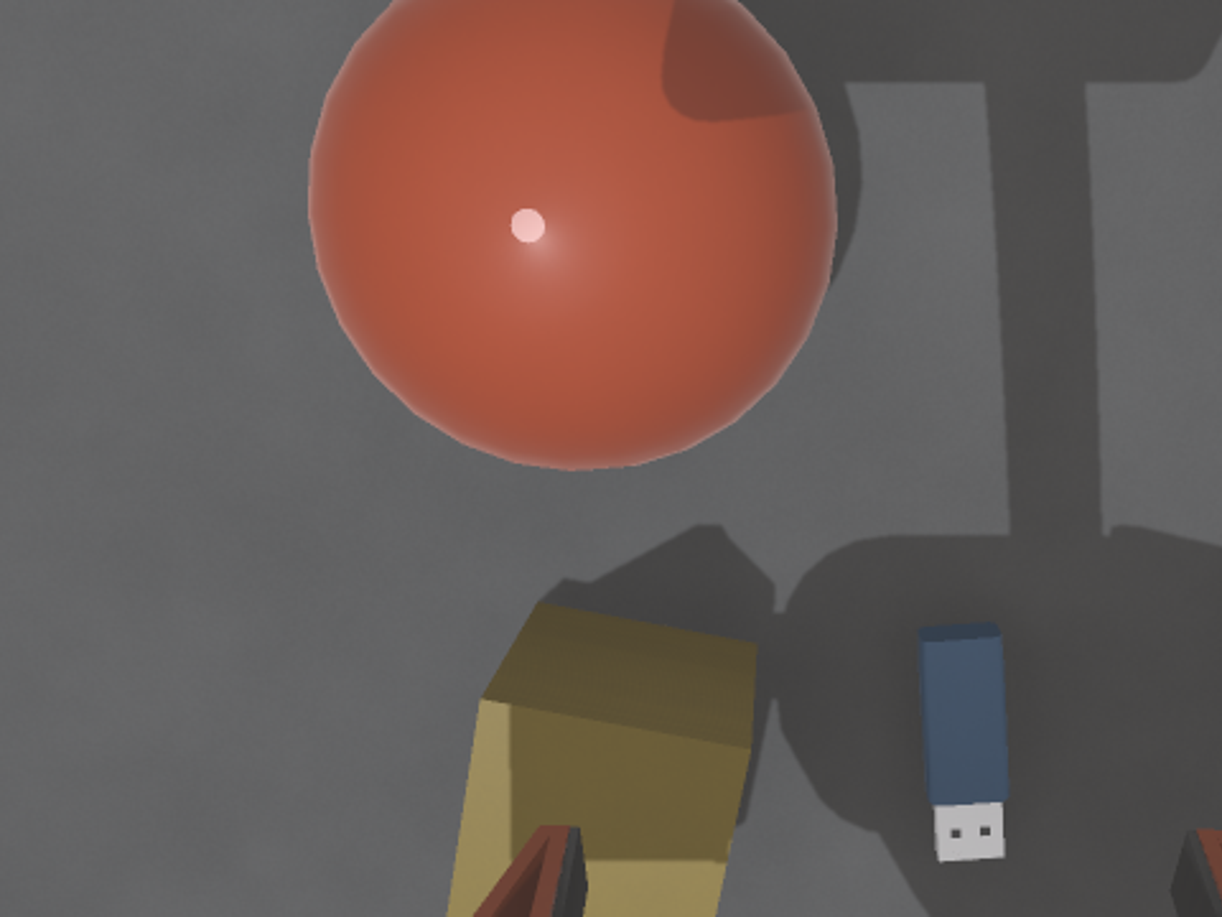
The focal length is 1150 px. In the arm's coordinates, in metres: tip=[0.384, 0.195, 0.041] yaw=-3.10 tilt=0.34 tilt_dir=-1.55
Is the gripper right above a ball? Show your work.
Ball: at (574, 220)
Going straight down, the gripper lands at: (843, 602)
Error right in the image ≈ -0.032 m
Error up in the image ≈ 0.068 m
Image right, in the arm's axes = (cos(yaw), sin(yaw)) = (cos(-3.10), sin(-3.10)) = (-0.999, -0.042)
Image up, in the arm's axes = (-sin(yaw), cos(yaw)) = (0.042, -0.999)
Move = error right · image right + error up · image up = -0.032 · (-0.999, -0.042) + 0.068 · (0.042, -0.999) = (0.035, -0.067) m
New position = tip + move = (0.384, 0.195) + (0.035, -0.067) = (0.419, 0.128) m
Distance to move = √(0.035² + (-0.067)²) = 0.076 m
Lined up (within 0.02 m)? 0.076 ≥ 0.02, so no
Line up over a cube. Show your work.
Cube: at (612, 760)
Going straight down, the gripper lands at: (843, 602)
Error right in the image ≈ -0.035 m
Error up in the image ≈ -0.010 m
Image right, in the arm's axes = (cos(yaw), sin(yaw)) = (cos(-3.10), sin(-3.10)) = (-0.999, -0.042)
Image up, in the arm's axes = (-sin(yaw), cos(yaw)) = (0.042, -0.999)
Move = error right · image right + error up · image up = -0.035 · (-0.999, -0.042) + (-0.010) · (0.042, -0.999) = (0.035, 0.011) m
New position = tip + move = (0.384, 0.195) + (0.035, 0.011) = (0.419, 0.206) m
Distance to move = √(0.035² + 0.011²) = 0.037 m
Lined up already (within 0.02 m)? 0.037 ≥ 0.02, so no
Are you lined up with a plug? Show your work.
Plug: at (963, 737)
Going straight down, the gripper lands at: (843, 602)
Error right in the image ≈ 0.021 m
Error up in the image ≈ -0.022 m
Image right, in the arm's axes = (cos(yaw), sin(yaw)) = (cos(-3.10), sin(-3.10)) = (-0.999, -0.042)
Image up, in the arm's axes = (-sin(yaw), cos(yaw)) = (0.042, -0.999)
Move = error right · image right + error up · image up = 0.021 · (-0.999, -0.042) + (-0.022) · (0.042, -0.999) = (-0.022, 0.021) m
New position = tip + move = (0.384, 0.195) + (-0.022, 0.021) = (0.362, 0.216) m
Distance to move = √((-0.022)² + 0.021²) = 0.030 m
Lined up (within 0.02 m)? 0.030 ≥ 0.02, so no
